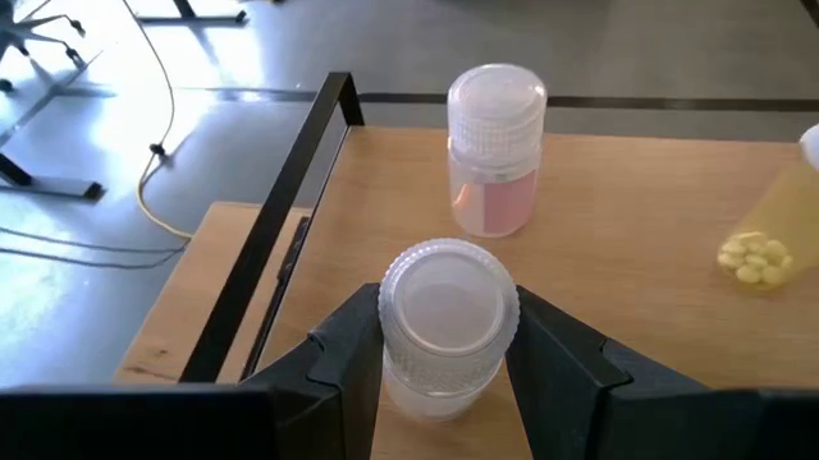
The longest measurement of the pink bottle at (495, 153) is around 7 cm.
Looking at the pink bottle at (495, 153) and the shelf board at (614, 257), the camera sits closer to the pink bottle.
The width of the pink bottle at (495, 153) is 3 cm.
